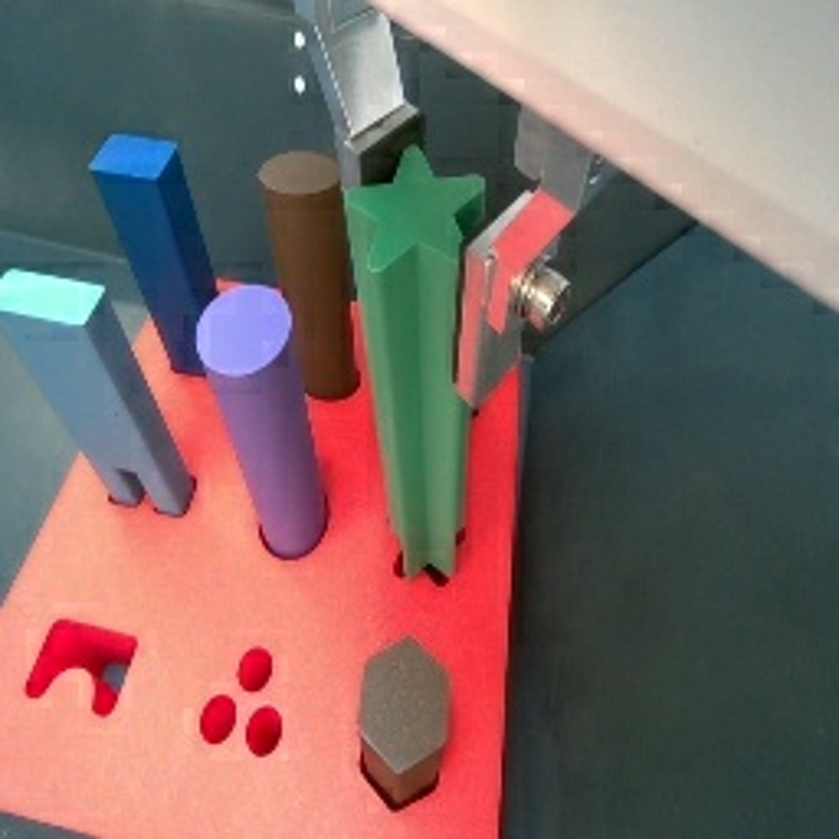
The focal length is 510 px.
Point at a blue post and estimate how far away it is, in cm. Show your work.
Pixel: (142, 181)
Edges: (133, 263), (202, 234)
Apparent span = √((202 − 133)² + (263 − 234)²) = 75 px
Actual span ≈ 3.4 cm
Distance = focal length × actual span ÷ apparent span = 510 × 3.4 ÷ 75 = 23.1 cm
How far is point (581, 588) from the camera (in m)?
0.25
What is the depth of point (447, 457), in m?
0.18
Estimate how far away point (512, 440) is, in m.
0.28
